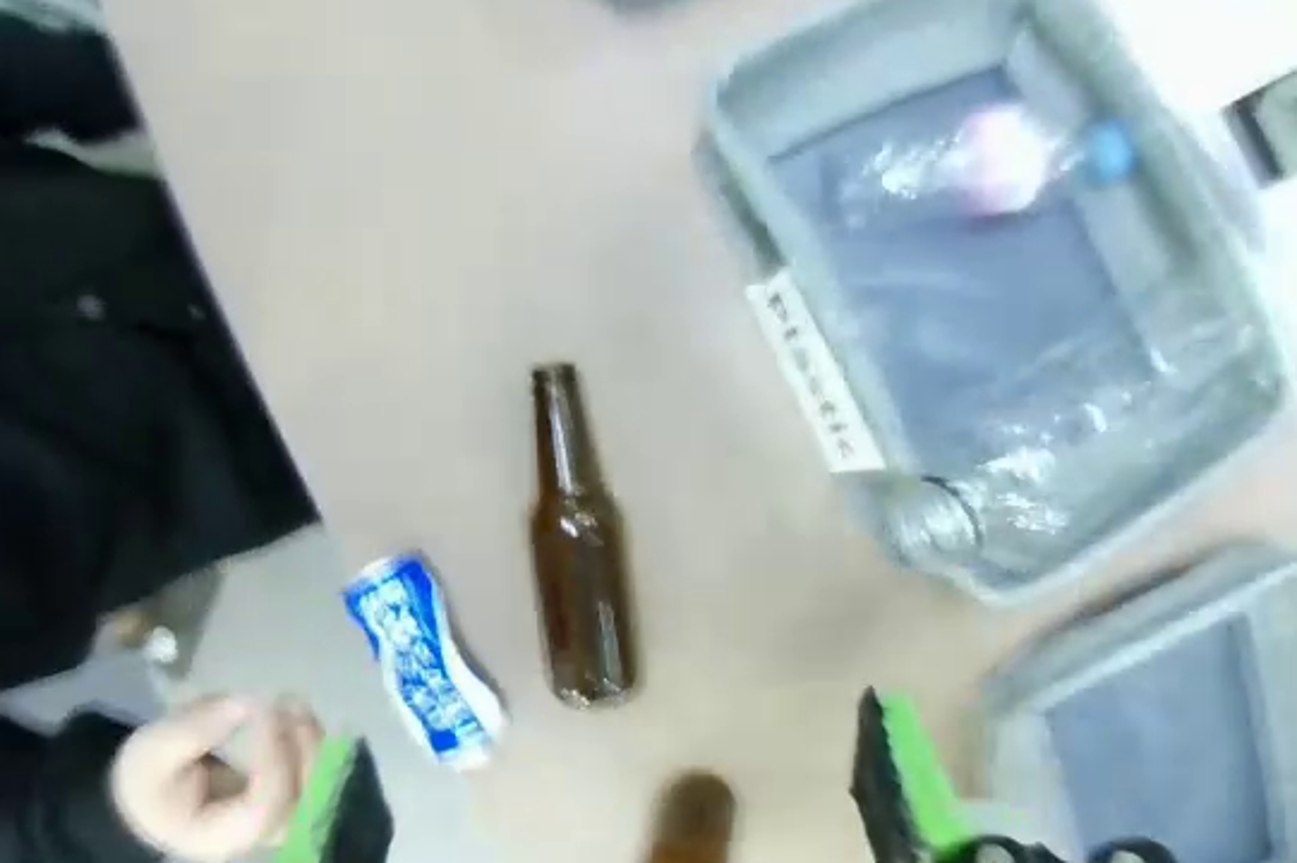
What width must the gripper clear to close on the blue can? Use a full sentence.
The span of the blue can from edge to edge is 0.048m.
I'd like the real length of the blue can, please. Use a full sentence.
Along its longest axis, the blue can measures 0.136m.
